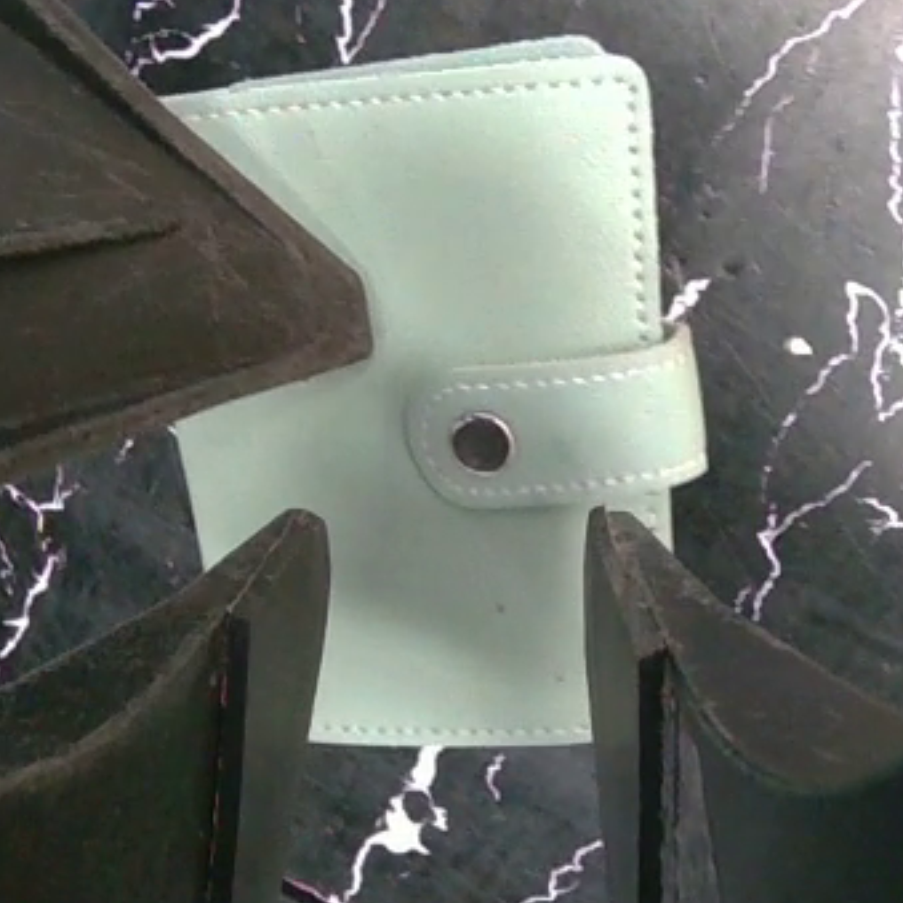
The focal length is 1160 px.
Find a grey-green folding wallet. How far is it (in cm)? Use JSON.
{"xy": [462, 163], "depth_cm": 16.5}
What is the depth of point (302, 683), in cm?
13.1
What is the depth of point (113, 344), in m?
0.136
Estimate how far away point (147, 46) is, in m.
0.178
